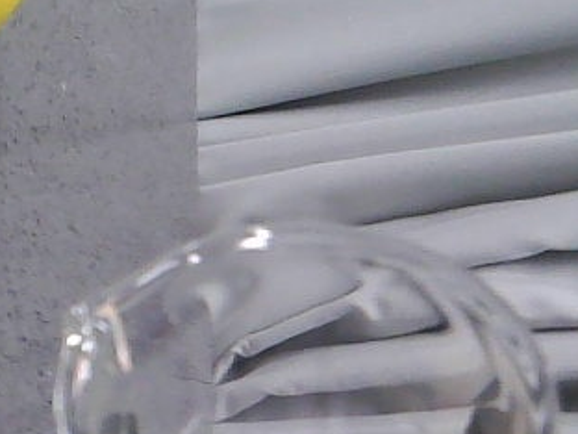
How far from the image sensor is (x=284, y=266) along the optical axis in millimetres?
125

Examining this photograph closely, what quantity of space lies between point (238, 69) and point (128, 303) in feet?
2.081

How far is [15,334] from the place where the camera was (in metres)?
0.446

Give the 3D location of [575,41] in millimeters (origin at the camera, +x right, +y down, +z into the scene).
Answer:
(207, -126, 654)

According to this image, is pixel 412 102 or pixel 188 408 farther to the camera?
pixel 412 102

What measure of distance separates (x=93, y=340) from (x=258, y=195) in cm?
59.3

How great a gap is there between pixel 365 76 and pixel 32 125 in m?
0.288

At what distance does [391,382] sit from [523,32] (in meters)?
0.577

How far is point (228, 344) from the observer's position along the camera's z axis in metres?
0.119

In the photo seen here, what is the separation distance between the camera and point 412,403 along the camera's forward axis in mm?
115

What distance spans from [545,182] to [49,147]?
1.081ft

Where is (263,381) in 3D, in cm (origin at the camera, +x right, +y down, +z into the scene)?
(-0.3, 2.1, 11.8)

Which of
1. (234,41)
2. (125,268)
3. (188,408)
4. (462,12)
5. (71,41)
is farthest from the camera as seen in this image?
(234,41)

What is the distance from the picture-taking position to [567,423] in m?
0.578

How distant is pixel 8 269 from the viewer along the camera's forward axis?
1.464ft

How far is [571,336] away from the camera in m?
0.577

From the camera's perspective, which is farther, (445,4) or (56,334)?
(445,4)

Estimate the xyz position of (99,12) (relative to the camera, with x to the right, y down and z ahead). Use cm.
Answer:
(-11.7, -12.6, 56.6)

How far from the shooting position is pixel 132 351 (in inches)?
3.48

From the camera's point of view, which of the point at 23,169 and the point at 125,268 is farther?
the point at 125,268

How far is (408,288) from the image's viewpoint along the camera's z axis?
128mm

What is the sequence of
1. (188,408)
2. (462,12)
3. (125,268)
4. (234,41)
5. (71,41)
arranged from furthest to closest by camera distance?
1. (234,41)
2. (462,12)
3. (125,268)
4. (71,41)
5. (188,408)

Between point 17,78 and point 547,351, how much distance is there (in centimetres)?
35.8
